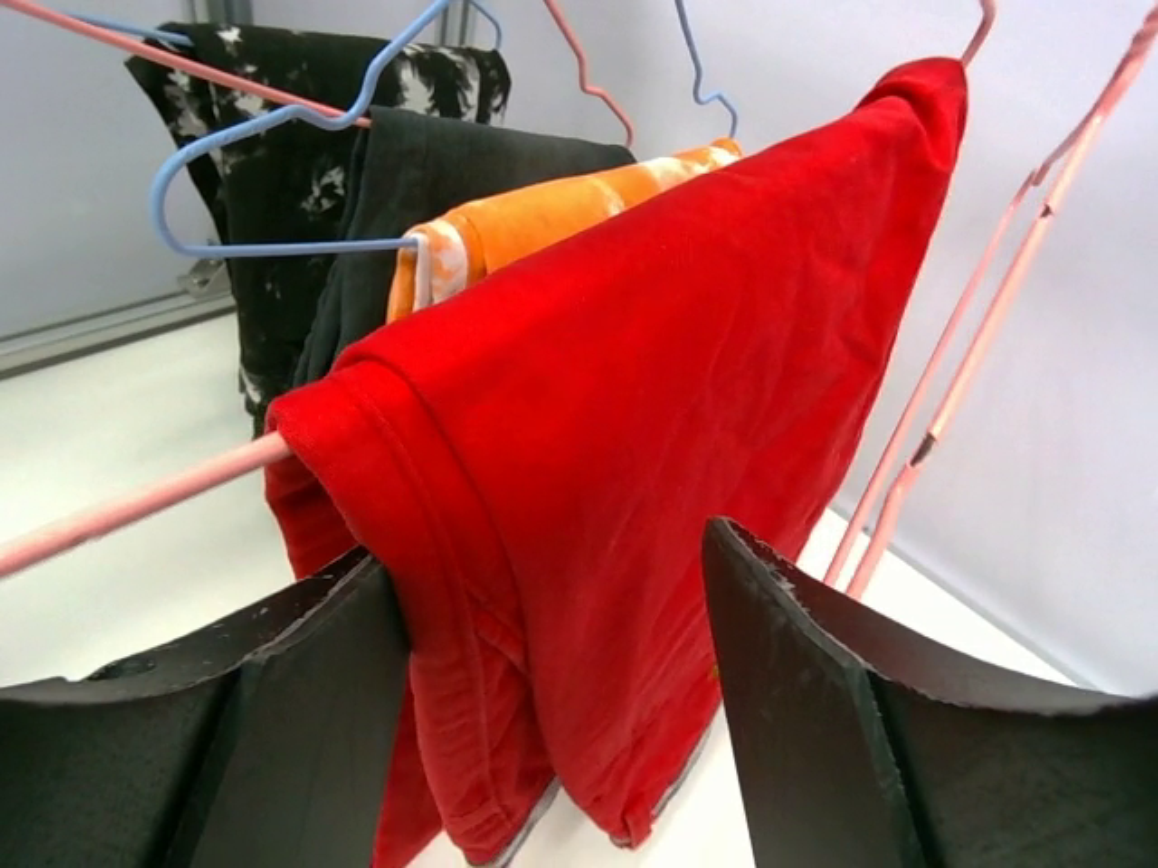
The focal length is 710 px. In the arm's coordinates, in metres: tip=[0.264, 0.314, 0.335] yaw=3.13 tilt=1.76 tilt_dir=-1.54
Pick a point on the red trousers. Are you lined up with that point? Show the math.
Red trousers: at (672, 416)
Where the gripper would land if lowered straight down: (561, 536)
Gap right in the image ≈ 0.024 m
Gap up in the image ≈ 0.034 m
Image right, in the arm's axes = (cos(yaw), sin(yaw)) = (cos(3.13), sin(3.13)) = (-1.000, 0.012)
Image up, in the arm's axes = (-sin(yaw), cos(yaw)) = (-0.012, -1.000)
Move = gap right × image right + gap up × image up = 0.024 × (-1.000, 0.012) + 0.034 × (-0.012, -1.000) = (-0.024, -0.034) m
New position = tip + move = (0.264, 0.314) + (-0.024, -0.034) = (0.240, 0.280) m
Length of the move = √((-0.024)² + (-0.034)²) = 0.042 m
Lined up (within 0.02 m)? 0.042 ≥ 0.02, so no
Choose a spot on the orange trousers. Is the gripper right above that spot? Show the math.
Orange trousers: at (543, 207)
Where the gripper would land if lowered straight down: (561, 536)
Gap right in the image ≈ -0.007 m
Gap up in the image ≈ 0.238 m
Image right, in the arm's axes = (cos(yaw), sin(yaw)) = (cos(3.13), sin(3.13)) = (-1.000, 0.012)
Image up, in the arm's axes = (-sin(yaw), cos(yaw)) = (-0.012, -1.000)
Move = gap right × image right + gap up × image up = -0.007 × (-1.000, 0.012) + 0.238 × (-0.012, -1.000) = (0.004, -0.238) m
New position = tip + move = (0.264, 0.314) + (0.004, -0.238) = (0.268, 0.076) m
Length of the move = √(0.004² + (-0.238)²) = 0.238 m
Lined up (within 0.02 m)? 0.238 ≥ 0.02, so no
